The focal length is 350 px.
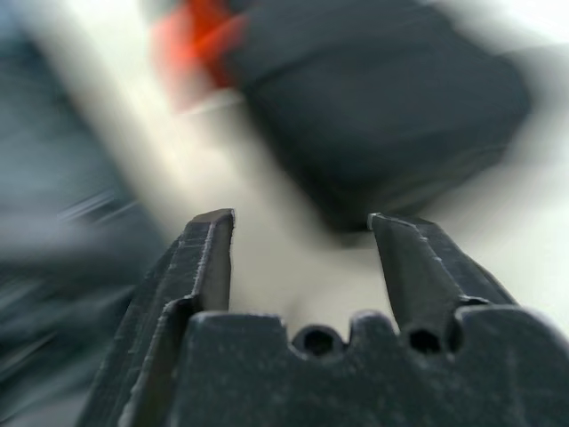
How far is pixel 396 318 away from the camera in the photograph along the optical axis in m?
0.085

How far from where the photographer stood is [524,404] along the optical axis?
0.048m

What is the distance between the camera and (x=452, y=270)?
66 millimetres

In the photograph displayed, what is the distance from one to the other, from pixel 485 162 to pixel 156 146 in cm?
16.8

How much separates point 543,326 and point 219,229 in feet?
0.211

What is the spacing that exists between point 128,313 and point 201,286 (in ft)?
0.046

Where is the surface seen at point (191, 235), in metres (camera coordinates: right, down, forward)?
(-0.019, 0.005, 0.077)

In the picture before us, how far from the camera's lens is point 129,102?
211mm

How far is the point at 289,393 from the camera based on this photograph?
5.0 centimetres

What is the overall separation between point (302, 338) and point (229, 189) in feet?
0.424

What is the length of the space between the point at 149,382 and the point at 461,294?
55 mm

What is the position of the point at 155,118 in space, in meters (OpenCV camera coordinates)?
(-0.073, -0.054, 0.205)

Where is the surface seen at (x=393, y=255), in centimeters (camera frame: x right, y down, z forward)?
(2.8, 1.1, 8.9)

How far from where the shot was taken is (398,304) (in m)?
0.084

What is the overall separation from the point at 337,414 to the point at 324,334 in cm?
1.6

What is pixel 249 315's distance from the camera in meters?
0.059

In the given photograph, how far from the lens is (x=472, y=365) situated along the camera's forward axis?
0.053 meters

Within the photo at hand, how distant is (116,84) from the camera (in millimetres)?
218
